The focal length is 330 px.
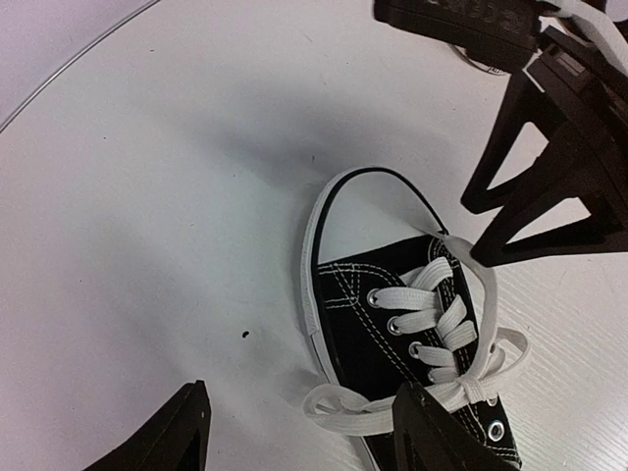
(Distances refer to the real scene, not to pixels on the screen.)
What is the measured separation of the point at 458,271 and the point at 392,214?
0.046 metres

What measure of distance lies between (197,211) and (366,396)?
0.157 meters

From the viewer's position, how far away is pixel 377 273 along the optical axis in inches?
6.26

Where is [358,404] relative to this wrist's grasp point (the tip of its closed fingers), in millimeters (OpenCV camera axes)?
(24, 27, 41)

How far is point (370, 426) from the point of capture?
4.90 inches

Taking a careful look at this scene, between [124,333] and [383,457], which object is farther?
[124,333]

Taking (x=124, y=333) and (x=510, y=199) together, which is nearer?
(x=510, y=199)

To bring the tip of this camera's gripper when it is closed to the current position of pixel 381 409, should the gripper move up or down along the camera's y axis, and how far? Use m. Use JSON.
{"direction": "down", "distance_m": 0.027}

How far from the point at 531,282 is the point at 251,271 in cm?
19.2

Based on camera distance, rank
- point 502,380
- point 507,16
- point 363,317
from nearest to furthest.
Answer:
point 507,16 < point 502,380 < point 363,317

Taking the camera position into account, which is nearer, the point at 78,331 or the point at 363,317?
the point at 363,317

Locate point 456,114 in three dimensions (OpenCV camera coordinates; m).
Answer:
(0.129, -0.098, 0.253)

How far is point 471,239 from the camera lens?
20.9 centimetres

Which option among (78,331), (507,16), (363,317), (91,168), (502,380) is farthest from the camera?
(91,168)

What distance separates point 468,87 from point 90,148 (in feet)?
1.135

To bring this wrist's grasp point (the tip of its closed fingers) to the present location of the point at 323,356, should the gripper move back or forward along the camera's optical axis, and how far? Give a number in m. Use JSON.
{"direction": "forward", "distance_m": 0.064}

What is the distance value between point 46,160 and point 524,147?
1.418ft

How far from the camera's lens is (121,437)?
159 millimetres

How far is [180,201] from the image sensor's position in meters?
0.222

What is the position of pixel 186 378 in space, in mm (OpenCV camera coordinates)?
(-70, 88, 176)

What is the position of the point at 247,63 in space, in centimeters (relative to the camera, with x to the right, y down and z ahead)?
(-5.3, -15.3, 27.8)

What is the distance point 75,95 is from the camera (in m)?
0.276

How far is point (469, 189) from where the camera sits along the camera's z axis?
16.0cm

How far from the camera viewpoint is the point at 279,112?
25.3cm

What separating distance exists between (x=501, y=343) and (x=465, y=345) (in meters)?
0.073

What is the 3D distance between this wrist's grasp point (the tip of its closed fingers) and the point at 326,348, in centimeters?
6.0

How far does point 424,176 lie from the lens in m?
0.228
